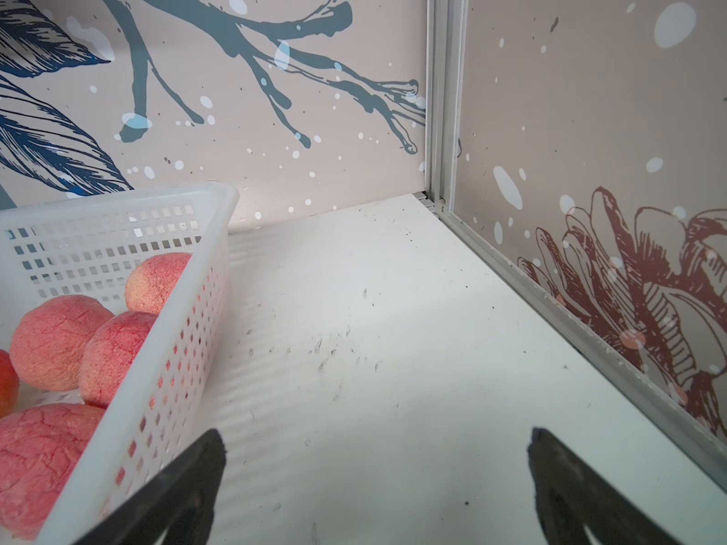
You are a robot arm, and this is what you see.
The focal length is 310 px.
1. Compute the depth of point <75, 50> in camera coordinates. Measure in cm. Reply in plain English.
The distance from the camera to point <75, 50> is 35.3 cm.
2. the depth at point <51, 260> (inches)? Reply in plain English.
Point <51, 260> has a depth from the camera of 11.9 in.
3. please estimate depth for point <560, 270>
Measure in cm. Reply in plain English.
The range from the camera to point <560, 270> is 33.5 cm.
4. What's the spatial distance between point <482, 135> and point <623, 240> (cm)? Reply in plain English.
Between point <482, 135> and point <623, 240>, the distance is 21.8 cm.
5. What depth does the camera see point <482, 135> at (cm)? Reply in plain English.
Point <482, 135> sits 40.8 cm from the camera.
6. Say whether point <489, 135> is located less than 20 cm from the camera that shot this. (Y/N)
N.
